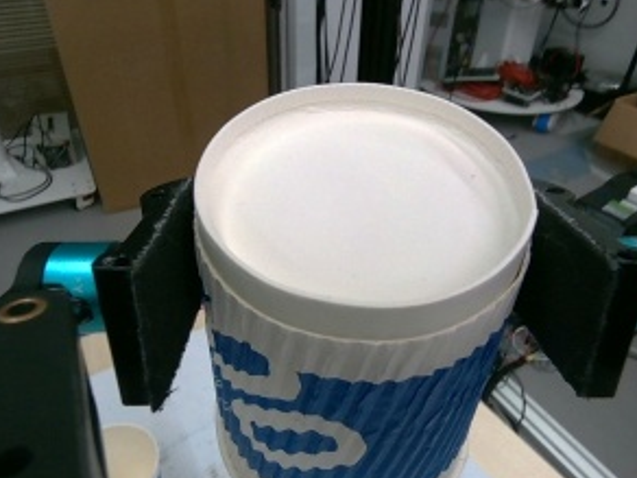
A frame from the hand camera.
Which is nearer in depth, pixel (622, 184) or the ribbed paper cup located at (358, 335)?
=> The ribbed paper cup located at (358, 335).
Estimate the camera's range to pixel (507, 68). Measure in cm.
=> 266.1 cm.
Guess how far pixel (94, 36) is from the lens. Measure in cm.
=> 156.9 cm.
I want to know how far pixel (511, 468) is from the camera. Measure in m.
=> 0.485 m.
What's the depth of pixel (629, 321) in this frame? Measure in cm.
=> 7.5 cm.
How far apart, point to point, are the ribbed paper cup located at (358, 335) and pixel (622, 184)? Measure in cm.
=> 171.9 cm.
